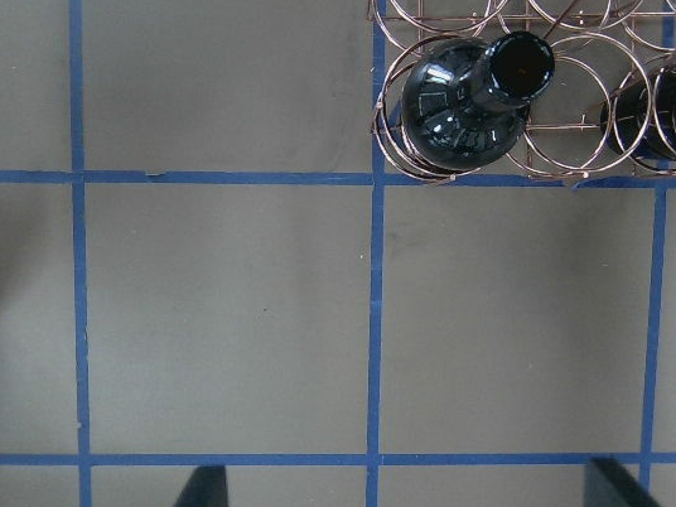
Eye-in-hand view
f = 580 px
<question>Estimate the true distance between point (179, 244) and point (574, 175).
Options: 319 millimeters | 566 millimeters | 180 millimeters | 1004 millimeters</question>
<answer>319 millimeters</answer>
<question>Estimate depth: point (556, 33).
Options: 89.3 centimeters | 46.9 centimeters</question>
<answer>46.9 centimeters</answer>
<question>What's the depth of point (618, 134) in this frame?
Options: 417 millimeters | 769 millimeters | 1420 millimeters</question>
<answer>417 millimeters</answer>
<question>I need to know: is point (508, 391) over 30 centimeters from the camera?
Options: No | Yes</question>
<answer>Yes</answer>
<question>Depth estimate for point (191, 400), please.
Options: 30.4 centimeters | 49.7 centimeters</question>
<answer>49.7 centimeters</answer>
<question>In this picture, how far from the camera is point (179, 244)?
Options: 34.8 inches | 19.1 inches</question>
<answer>19.1 inches</answer>
